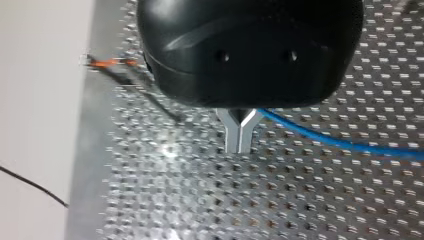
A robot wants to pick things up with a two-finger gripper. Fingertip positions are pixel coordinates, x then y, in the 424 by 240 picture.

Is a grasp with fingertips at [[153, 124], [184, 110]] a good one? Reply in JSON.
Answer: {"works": true}

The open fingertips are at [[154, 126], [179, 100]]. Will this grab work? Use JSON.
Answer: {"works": true}

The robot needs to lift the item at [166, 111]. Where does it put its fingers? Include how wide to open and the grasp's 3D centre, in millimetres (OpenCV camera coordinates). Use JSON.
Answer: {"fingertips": [[155, 118], [172, 101]], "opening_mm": 29, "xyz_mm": [-63, -21, 376]}

